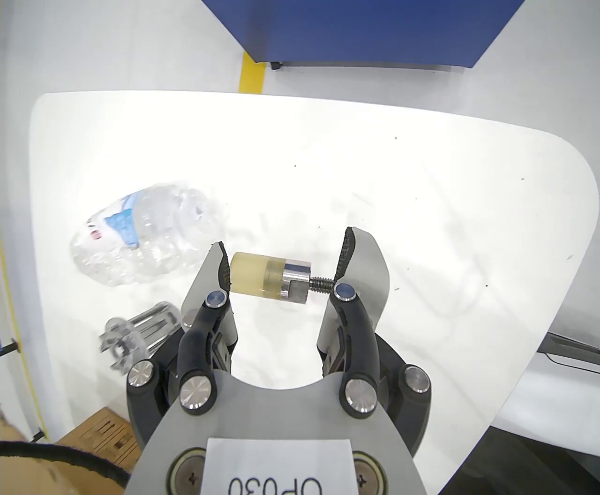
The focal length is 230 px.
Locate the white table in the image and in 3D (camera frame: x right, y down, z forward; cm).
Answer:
(422,187), at (8.7, -3.1, 14.0)

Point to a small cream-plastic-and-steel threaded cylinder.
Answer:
[262, 281]

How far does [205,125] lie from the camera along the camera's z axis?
0.616ft

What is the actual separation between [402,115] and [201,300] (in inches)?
6.16

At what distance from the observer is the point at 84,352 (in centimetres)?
31.6

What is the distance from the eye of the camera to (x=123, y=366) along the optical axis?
0.626 ft

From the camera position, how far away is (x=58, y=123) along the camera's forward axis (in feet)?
0.853

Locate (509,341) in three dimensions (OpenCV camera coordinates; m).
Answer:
(0.149, 0.072, 0.132)

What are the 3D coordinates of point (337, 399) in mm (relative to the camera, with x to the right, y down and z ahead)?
(13, 43, 56)

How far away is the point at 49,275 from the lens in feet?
1.039

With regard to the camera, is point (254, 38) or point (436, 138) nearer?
point (436, 138)

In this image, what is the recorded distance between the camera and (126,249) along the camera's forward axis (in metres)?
0.175

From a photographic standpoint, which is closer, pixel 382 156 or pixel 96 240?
pixel 382 156

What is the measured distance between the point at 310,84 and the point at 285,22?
23.8 centimetres

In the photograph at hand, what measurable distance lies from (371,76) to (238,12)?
401 millimetres

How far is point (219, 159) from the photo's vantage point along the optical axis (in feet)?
0.616

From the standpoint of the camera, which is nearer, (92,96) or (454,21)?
(92,96)

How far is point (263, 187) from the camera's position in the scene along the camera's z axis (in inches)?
6.99

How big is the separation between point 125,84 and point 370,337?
1433 mm
